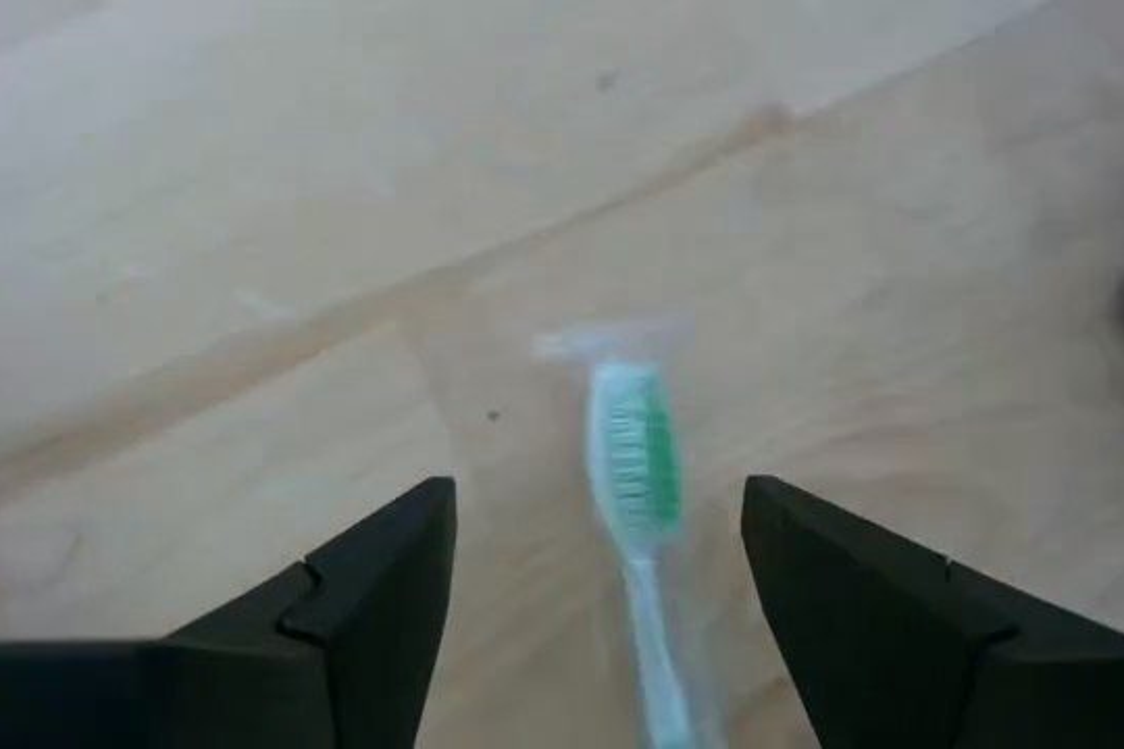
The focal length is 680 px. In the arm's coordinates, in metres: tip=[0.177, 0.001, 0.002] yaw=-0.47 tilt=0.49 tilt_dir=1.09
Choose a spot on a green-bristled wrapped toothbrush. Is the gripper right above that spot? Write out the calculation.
Green-bristled wrapped toothbrush: at (633, 469)
Where the gripper would land: (588, 496)
Gap right in the image ≈ 0.008 m
Gap up in the image ≈ 0.005 m
Image right, in the arm's axes = (cos(yaw), sin(yaw)) = (cos(-0.47), sin(-0.47)) = (0.892, -0.453)
Image up, in the arm's axes = (-sin(yaw), cos(yaw)) = (0.453, 0.892)
Move = gap right · image right + gap up · image up = 0.008 · (0.892, -0.453) + 0.005 · (0.453, 0.892) = (0.009, 0.001) m
New position = tip + move = (0.177, 0.001) + (0.009, 0.001) = (0.186, 0.002) m
Length of the move = √(0.009² + 0.001²) = 0.009 m
Lined up (within 0.02 m)? 0.009 < 0.02, so yes
